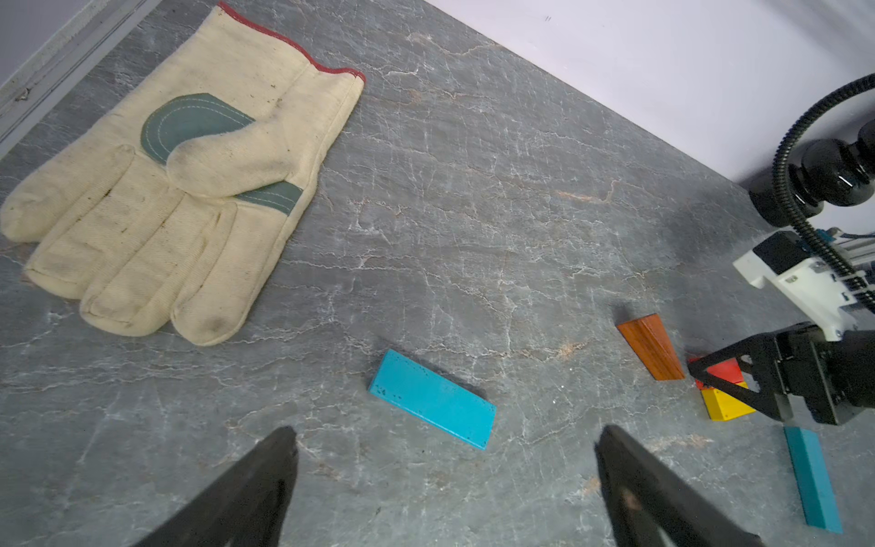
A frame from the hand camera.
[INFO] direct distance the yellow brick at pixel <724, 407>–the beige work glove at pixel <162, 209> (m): 0.509
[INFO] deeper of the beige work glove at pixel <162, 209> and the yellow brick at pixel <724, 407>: yellow brick
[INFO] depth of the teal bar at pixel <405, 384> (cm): 21.0
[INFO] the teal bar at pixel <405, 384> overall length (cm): 9.0
